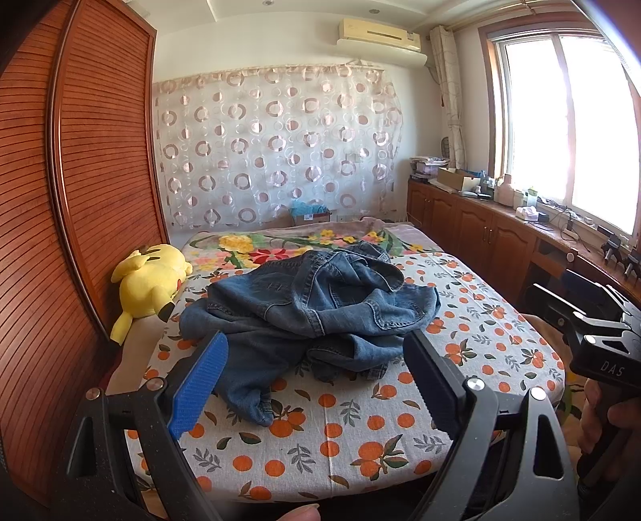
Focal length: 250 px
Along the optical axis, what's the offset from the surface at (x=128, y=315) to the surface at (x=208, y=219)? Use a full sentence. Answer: Depth-wise, the surface at (x=208, y=219) exceeds the surface at (x=128, y=315) by 1.39 meters.
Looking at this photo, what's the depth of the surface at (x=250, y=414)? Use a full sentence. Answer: From the viewpoint of this photo, the surface at (x=250, y=414) is 0.22 meters away.
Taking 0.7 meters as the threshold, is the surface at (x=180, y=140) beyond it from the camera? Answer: yes
